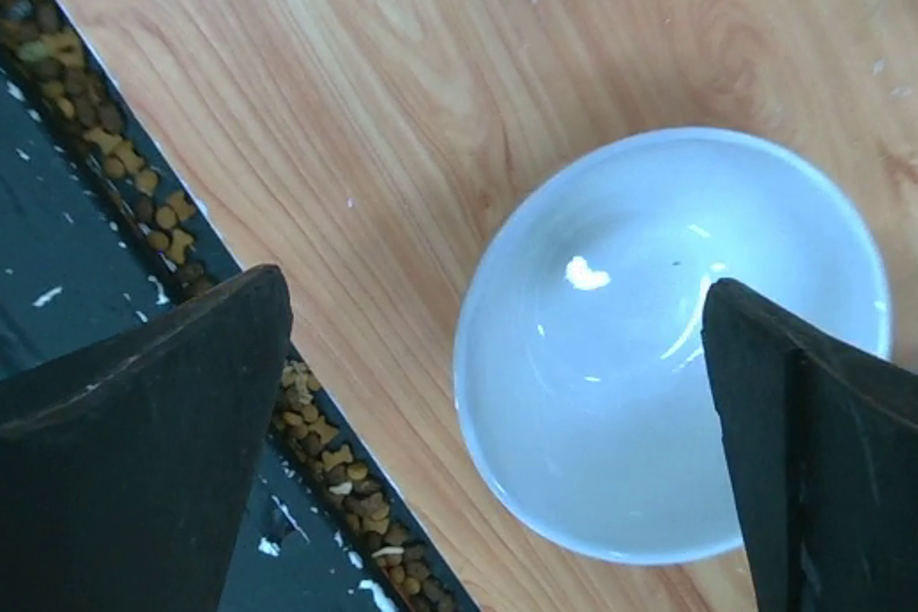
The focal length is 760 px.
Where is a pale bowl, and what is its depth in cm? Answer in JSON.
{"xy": [632, 340], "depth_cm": 24.4}
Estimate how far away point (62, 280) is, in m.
0.221
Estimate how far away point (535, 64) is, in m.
0.234
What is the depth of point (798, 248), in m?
0.213
